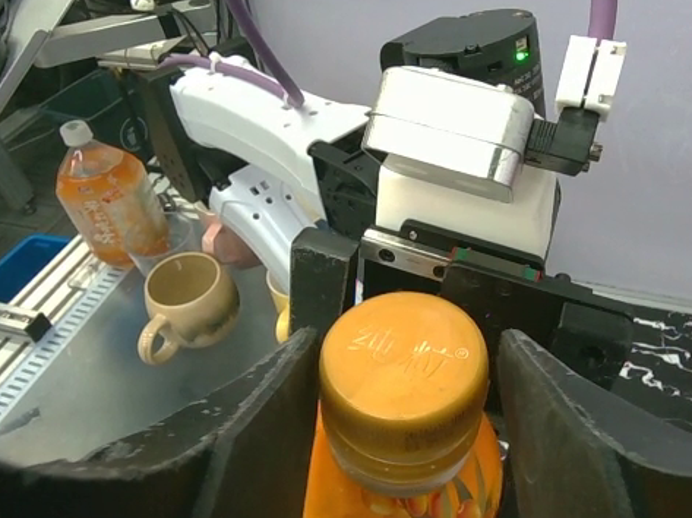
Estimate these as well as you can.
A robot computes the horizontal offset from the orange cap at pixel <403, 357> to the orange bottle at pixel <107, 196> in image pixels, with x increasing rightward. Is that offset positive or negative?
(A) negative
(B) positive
(A) negative
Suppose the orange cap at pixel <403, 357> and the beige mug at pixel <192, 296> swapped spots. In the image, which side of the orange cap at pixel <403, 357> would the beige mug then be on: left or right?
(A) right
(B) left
(A) right
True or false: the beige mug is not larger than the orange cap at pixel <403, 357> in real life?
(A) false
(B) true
(A) false
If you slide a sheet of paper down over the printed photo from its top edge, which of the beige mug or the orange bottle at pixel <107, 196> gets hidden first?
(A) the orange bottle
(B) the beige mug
(A) the orange bottle
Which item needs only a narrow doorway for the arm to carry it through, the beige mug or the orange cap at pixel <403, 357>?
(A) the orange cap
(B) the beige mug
(A) the orange cap
